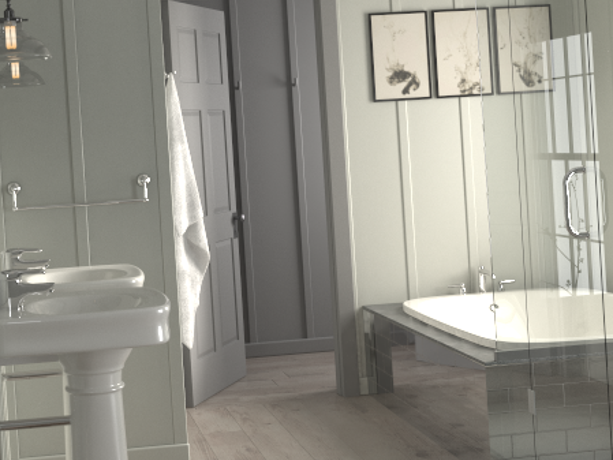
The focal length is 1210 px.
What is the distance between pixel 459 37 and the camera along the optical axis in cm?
639

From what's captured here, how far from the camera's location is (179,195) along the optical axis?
515 cm

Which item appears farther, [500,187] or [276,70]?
[276,70]

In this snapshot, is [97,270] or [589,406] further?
[97,270]

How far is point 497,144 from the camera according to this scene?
4.57 metres

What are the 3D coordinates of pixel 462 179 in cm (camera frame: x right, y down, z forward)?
(81, -27, 646)

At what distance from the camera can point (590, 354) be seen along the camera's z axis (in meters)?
3.99

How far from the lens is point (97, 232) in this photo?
198 inches

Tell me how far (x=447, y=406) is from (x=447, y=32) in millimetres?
2122

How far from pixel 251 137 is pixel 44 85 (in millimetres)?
2686

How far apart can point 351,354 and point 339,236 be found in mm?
612

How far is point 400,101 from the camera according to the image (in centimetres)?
635

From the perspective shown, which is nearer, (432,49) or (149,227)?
(149,227)

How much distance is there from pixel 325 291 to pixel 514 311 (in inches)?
126

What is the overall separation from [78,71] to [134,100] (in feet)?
0.87

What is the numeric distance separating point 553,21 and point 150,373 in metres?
2.24

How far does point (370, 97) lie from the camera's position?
632cm

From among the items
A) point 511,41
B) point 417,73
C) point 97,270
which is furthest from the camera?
point 417,73

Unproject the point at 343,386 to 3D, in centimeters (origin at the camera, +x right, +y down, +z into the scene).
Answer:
(18, 81, 637)

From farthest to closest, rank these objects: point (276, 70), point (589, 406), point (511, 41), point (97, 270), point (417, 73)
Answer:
1. point (276, 70)
2. point (417, 73)
3. point (97, 270)
4. point (511, 41)
5. point (589, 406)

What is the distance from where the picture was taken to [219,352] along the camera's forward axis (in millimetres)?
6617

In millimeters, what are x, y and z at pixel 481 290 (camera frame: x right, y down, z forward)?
(896, 307, 6447)

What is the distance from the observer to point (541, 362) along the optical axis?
4.36m
